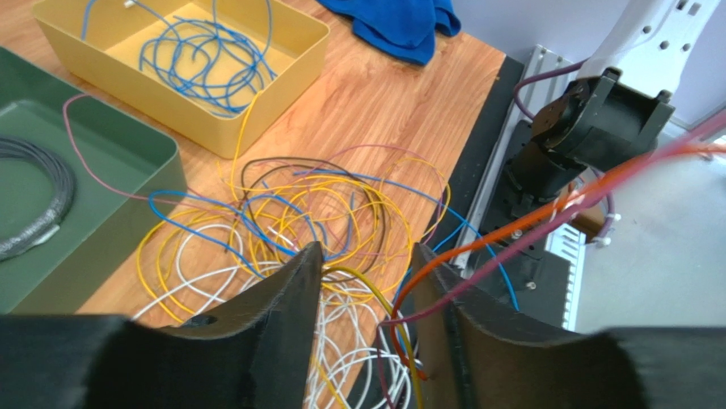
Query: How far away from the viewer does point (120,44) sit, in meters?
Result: 0.393
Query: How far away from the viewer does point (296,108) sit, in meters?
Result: 0.410
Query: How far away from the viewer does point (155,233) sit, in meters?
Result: 0.301
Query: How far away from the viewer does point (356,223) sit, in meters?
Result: 0.352
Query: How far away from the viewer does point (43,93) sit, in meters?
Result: 0.312
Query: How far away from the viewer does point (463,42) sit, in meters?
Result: 0.563
